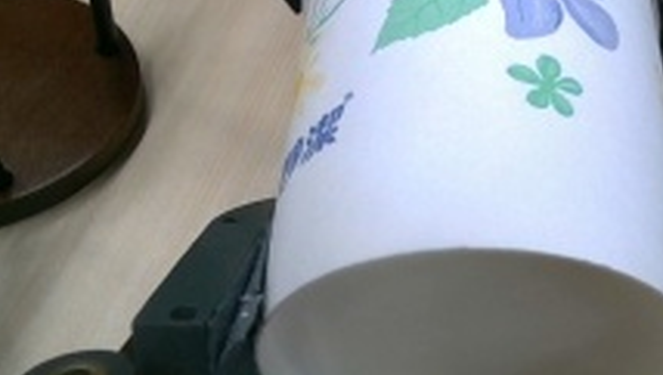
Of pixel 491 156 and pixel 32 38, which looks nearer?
pixel 491 156

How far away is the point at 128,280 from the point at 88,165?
41mm

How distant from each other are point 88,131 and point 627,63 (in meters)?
0.187

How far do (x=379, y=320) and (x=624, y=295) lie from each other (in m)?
0.023

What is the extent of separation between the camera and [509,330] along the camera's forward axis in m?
0.065

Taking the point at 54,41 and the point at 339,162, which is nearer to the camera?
the point at 339,162

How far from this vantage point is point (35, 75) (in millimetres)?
238

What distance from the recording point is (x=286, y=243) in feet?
0.228

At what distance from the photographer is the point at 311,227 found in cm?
6.7

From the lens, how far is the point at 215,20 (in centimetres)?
28.0

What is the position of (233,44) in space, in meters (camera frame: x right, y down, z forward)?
(-0.037, -0.056, 0.272)

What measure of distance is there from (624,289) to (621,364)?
0.014 m

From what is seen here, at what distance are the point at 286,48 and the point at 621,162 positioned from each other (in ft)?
0.725

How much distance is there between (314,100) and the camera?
0.262 feet

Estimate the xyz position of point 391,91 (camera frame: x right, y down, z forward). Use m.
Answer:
(0.006, -0.010, 0.070)

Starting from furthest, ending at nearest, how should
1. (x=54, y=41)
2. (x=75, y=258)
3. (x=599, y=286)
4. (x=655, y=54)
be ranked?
(x=54, y=41) > (x=75, y=258) > (x=655, y=54) > (x=599, y=286)

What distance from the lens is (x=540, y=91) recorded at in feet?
0.216

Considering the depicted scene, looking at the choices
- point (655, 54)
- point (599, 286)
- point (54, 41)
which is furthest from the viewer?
point (54, 41)

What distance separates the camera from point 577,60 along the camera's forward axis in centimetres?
7.0

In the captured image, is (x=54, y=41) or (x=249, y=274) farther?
(x=54, y=41)

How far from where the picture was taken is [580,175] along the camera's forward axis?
0.061 m

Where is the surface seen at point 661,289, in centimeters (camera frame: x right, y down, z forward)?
(3.0, 0.9, 5.8)
